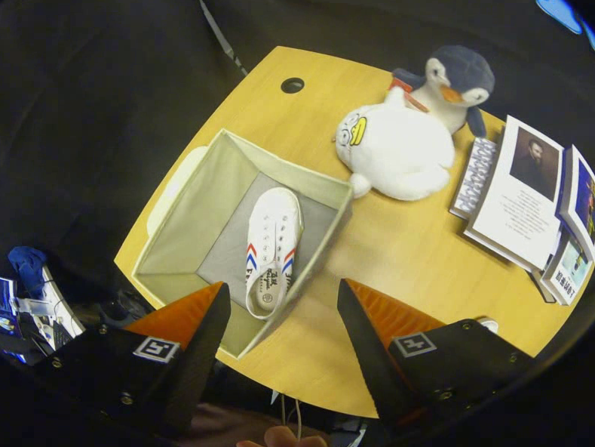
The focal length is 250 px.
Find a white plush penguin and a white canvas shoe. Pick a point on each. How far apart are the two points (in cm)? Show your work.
White plush penguin: pixel (394, 143), depth ~ 31.4 cm
White canvas shoe: pixel (277, 213), depth ~ 39.0 cm
Offset across the image ~ 20.1 cm
Depth offset = 39.0 - 31.4 = 7.6 cm
Distance = sqrt(offset across the image**2 + depth offset**2) = sqrt(20.1**2 + 7.6**2) = 21.5 cm
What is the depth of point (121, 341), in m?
0.061
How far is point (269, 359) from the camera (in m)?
0.344
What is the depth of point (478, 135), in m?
0.292
